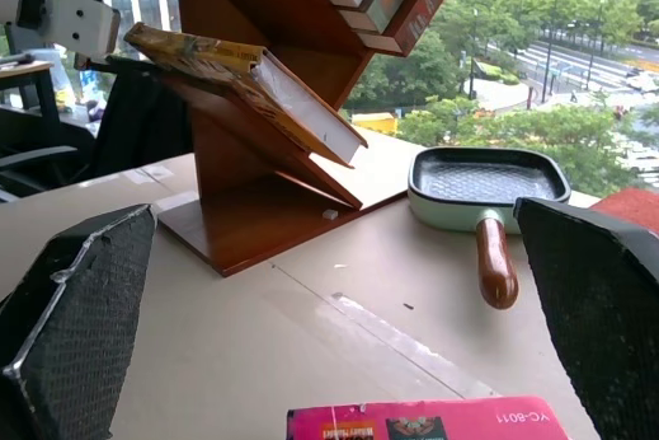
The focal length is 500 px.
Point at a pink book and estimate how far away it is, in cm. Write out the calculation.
Position in the image: (492, 433)
Endpoints: (287, 432), (564, 432)
Size in the image = 564 − 287 = 277 px
Actual size ≈ 13.7 cm
Distance = focal length × actual size / size in the image = 500 × 13.7 / 277 = 24.7 cm
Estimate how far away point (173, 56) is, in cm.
45.3
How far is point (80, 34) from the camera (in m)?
0.457
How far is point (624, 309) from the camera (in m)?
0.068
